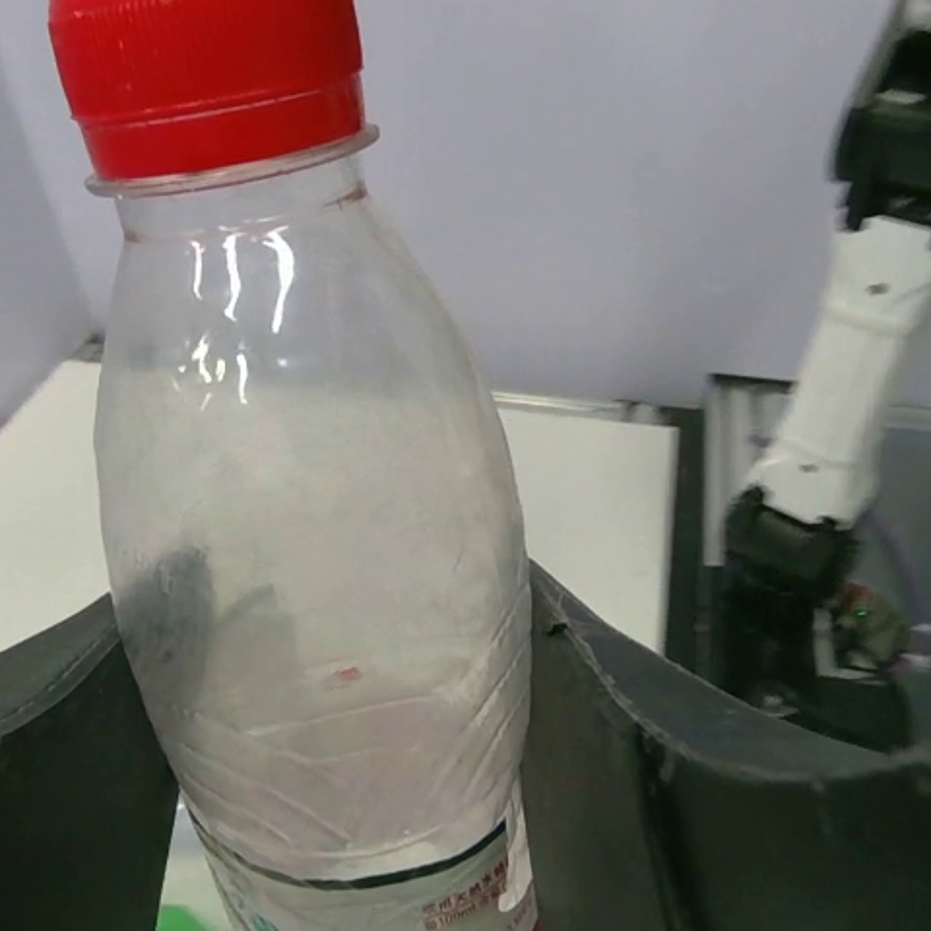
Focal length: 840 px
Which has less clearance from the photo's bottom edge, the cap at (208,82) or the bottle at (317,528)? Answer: the bottle
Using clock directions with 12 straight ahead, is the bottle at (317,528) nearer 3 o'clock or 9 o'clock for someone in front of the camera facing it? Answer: 3 o'clock
